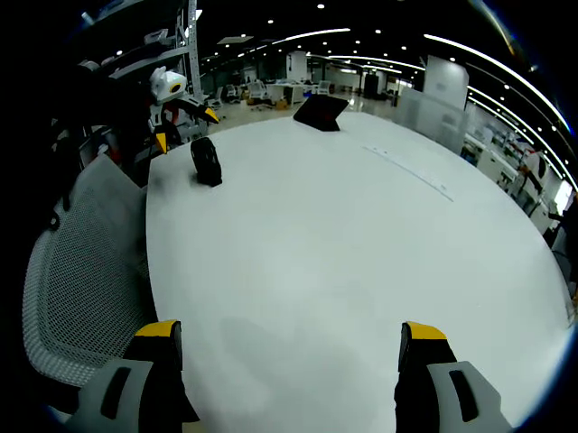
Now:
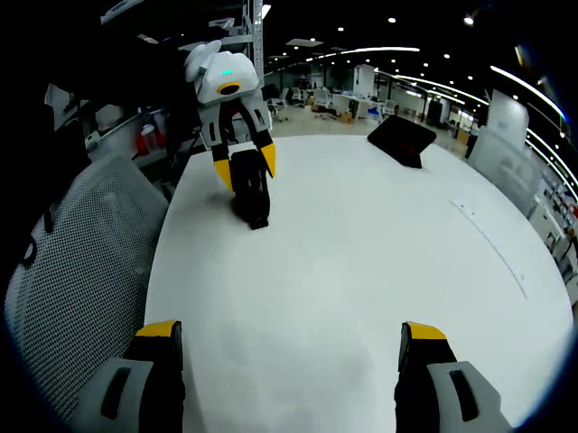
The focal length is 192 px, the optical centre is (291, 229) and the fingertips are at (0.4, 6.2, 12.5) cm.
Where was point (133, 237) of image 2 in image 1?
[124, 230]
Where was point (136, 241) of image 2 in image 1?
[127, 233]
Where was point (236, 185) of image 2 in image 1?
[197, 160]
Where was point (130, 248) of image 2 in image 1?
[123, 240]
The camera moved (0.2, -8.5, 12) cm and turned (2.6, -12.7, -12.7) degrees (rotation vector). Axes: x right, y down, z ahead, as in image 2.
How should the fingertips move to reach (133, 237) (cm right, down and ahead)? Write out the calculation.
Same point in image 1: (124, 230)
Lens distortion: too large to triangulate
Estimated depth ≈ 21.4 cm
Right of the camera ≈ -23.5 cm
Down from the camera ≈ 1.2 cm
From the fingertips = (right, down, depth) - fingertips = (-23.5, 1.2, 21.4) - (0.4, 6.2, 12.5) = (-23.9, -5.0, 8.9) cm
Between the fingers? no
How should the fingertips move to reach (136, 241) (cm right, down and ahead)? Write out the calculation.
Same point in image 1: (127, 233)
Lens distortion: too large to triangulate
Estimated depth ≈ 21.9 cm
Right of the camera ≈ -23.2 cm
Down from the camera ≈ 1.8 cm
From the fingertips = (right, down, depth) - fingertips = (-23.2, 1.8, 21.9) - (0.4, 6.2, 12.5) = (-23.6, -4.4, 9.4) cm
Between the fingers? no
